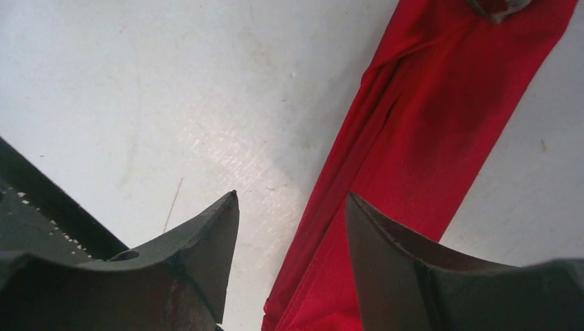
### Is the point at <254, 283> farther from the camera than the point at <305, 144>, or is it the other way around? Answer in JSON.
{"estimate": "point at <254, 283>"}

### Is the point at <465, 241> farther from the camera than the point at <416, 18>, or is it the other way around? Answer in JSON.
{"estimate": "point at <465, 241>"}

### Is the point at <272, 67> farther from the camera than the point at <77, 158>, or is it the other way around? Answer in JSON.
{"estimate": "point at <77, 158>"}

### what depth is the point at <324, 296> at
Report lengths in millimeters. Answer in JSON.
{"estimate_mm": 199}

